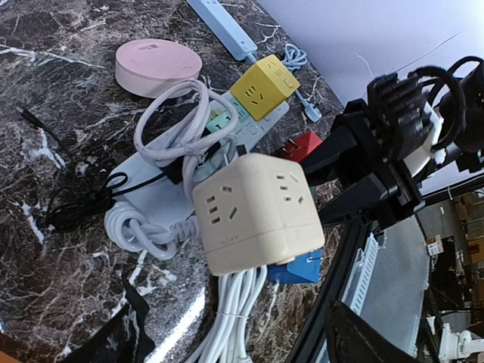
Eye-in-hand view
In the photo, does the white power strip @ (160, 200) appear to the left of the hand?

Yes

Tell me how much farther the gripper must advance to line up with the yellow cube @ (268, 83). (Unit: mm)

Around 237 millimeters

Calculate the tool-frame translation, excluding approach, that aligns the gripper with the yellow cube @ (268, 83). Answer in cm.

3.3 centimeters right; 7.6 centimeters up

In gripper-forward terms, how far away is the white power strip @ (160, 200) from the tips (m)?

Around 0.144 meters

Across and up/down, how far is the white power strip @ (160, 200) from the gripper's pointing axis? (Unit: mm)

72 millimeters left; 23 millimeters down

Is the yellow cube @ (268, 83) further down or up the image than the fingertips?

Up

